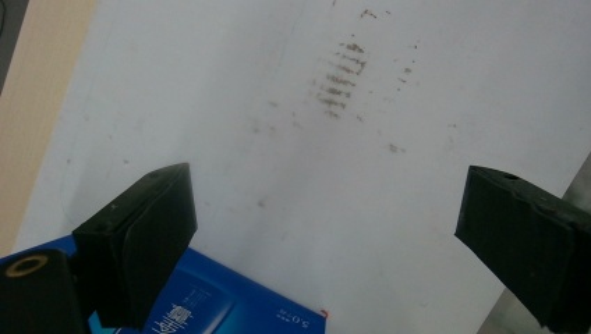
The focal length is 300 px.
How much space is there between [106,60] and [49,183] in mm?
155

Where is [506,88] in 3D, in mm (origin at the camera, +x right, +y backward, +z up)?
(196, -279, 74)

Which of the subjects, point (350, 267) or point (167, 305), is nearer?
point (167, 305)

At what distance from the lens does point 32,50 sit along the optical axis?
0.346 metres

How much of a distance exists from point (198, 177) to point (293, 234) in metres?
0.116

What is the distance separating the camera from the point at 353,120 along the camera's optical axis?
0.972ft

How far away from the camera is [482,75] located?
28.0 cm

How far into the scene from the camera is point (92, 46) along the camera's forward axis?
316 millimetres

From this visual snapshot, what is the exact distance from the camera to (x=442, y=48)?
0.920 feet

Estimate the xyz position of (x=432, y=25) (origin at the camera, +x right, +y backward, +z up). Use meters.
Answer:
(0.127, -0.279, 0.132)

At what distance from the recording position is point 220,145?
0.313m

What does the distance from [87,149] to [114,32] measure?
129 mm

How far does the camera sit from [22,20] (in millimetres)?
355

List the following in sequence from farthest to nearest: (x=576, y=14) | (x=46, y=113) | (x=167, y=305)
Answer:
1. (x=46, y=113)
2. (x=576, y=14)
3. (x=167, y=305)

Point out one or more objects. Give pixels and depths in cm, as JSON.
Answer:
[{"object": "blue box", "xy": [230, 308], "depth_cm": 26.3}]

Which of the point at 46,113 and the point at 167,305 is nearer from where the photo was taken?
the point at 167,305

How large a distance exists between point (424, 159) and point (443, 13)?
0.447ft

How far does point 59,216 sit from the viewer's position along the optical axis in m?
0.344
